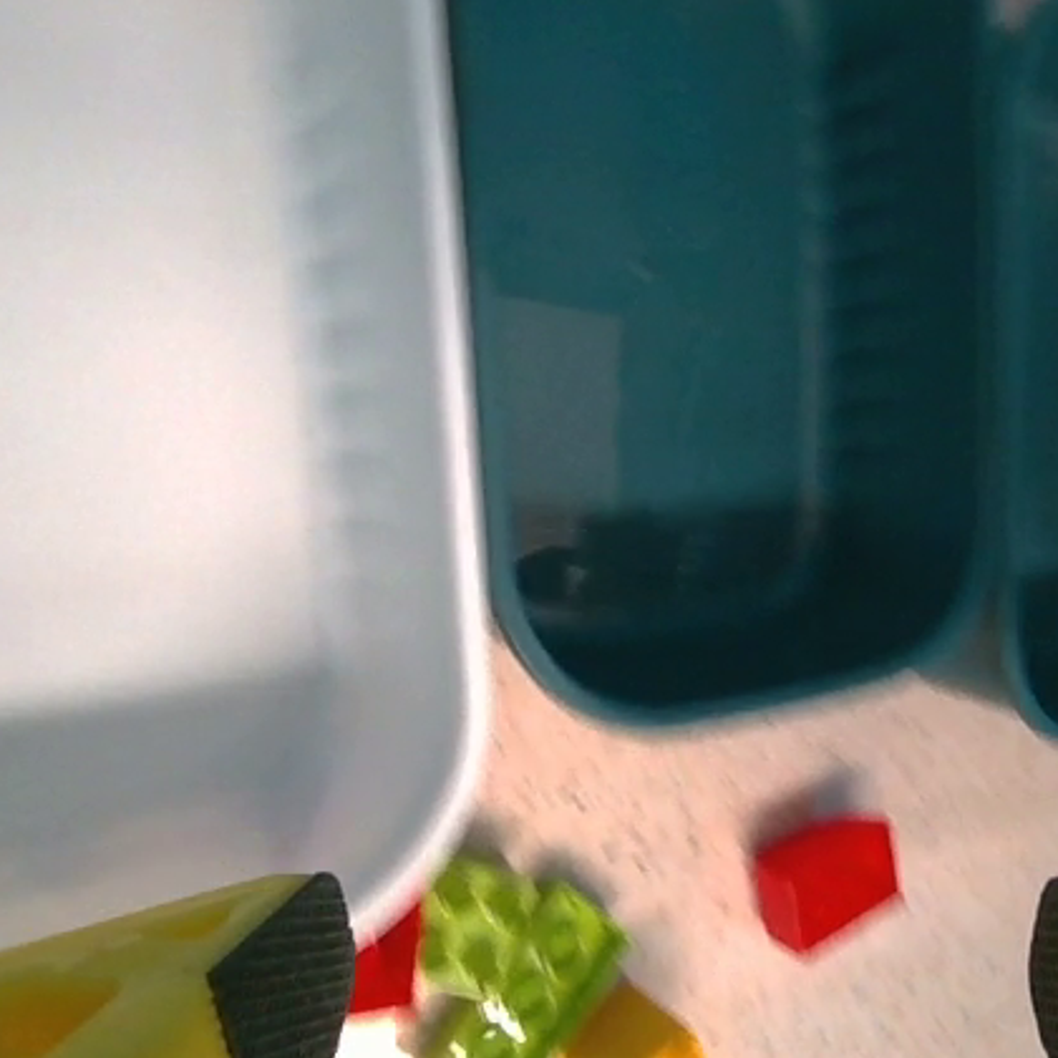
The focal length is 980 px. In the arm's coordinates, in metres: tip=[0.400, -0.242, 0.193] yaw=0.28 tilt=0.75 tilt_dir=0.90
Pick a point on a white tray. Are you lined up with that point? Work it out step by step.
White tray: pixel (182, 646)
Spot straight below the gripper: (254, 670)
Gap right in the image ~ -0.016 m
Gap up in the image ~ 0.007 m
Image right, in the arm's axes = (cos(yaw), sin(yaw)) = (cos(0.28), sin(0.28)) = (0.961, 0.276)
Image up, in the arm's axes = (-sin(yaw), cos(yaw)) = (-0.276, 0.961)
Move = gap right * image right + gap up * image up = -0.016 * (0.961, 0.276) + 0.007 * (-0.276, 0.961) = (-0.017, 0.002) m
New position = tip + move = (0.400, -0.242) + (-0.017, 0.002) = (0.383, -0.240) m
Distance to move = sqrt((-0.017)**2 + 0.002**2) = 0.017 m
Lined up (within 0.02 m)? 0.017 < 0.02, so yes
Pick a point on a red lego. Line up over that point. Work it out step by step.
Red lego: pixel (824, 872)
Spot straight below the gripper: (254, 670)
Gap right in the image ~ 0.170 m
Gap up in the image ~ -0.081 m
Image right, in the arm's axes = (cos(yaw), sin(yaw)) = (cos(0.28), sin(0.28)) = (0.961, 0.276)
Image up, in the arm's axes = (-sin(yaw), cos(yaw)) = (-0.276, 0.961)
Move = gap right * image right + gap up * image up = 0.170 * (0.961, 0.276) + (-0.081) * (-0.276, 0.961) = (0.186, -0.031) m
New position = tip + move = (0.400, -0.242) + (0.186, -0.031) = (0.586, -0.273) m
Distance to move = sqrt(0.186**2 + (-0.031)**2) = 0.189 m
Lined up already (within 0.02 m)? 0.189 >= 0.02, so no
